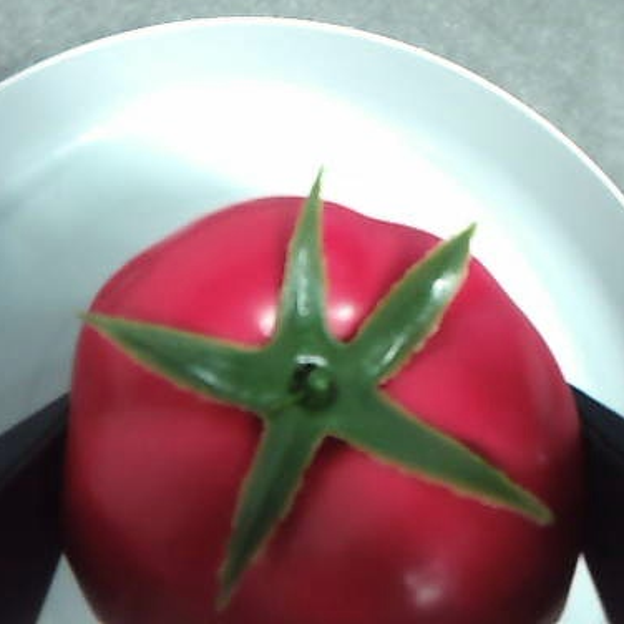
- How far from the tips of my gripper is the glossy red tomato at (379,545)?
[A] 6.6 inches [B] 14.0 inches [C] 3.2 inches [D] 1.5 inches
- D
